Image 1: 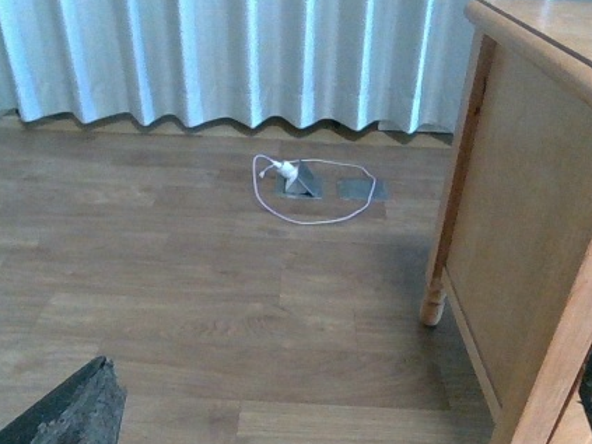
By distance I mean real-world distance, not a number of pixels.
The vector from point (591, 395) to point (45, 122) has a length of 191.7 centimetres.
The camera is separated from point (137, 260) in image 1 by 112.0 centimetres.
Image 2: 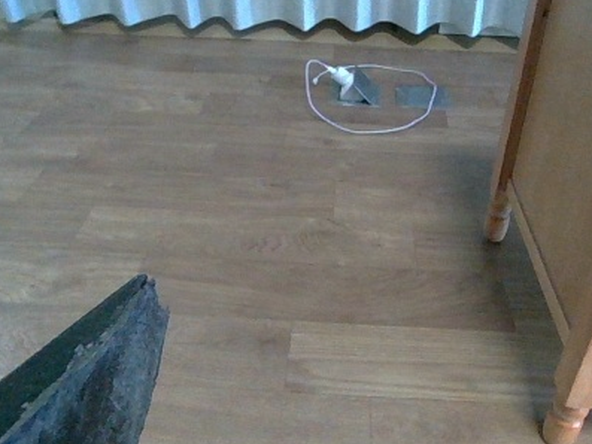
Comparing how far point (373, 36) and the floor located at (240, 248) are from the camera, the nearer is the floor located at (240, 248).
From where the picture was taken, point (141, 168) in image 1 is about 151.3 centimetres away.
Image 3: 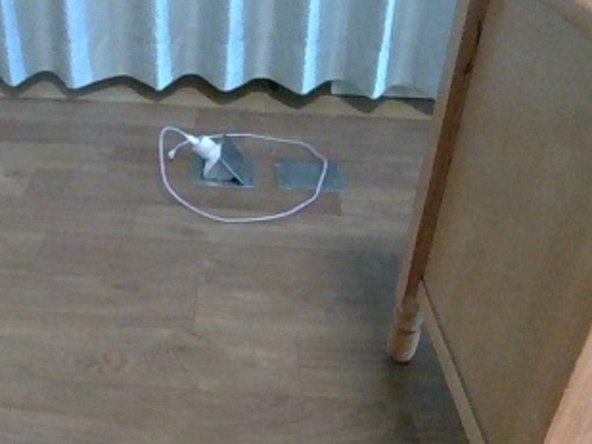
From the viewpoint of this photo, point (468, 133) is 76.5 centimetres away.
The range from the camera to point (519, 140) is 62.5 centimetres.
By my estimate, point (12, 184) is 132.3 centimetres from the camera.
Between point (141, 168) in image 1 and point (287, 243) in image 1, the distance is 53.9 centimetres.
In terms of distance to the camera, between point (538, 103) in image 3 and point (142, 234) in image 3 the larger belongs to point (142, 234) in image 3.
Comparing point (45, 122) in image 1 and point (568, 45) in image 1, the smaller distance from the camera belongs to point (568, 45) in image 1.
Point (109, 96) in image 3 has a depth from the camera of 174.2 centimetres.
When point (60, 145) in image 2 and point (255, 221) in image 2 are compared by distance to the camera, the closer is point (255, 221) in image 2.
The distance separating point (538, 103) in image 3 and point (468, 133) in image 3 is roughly 17.4 centimetres.
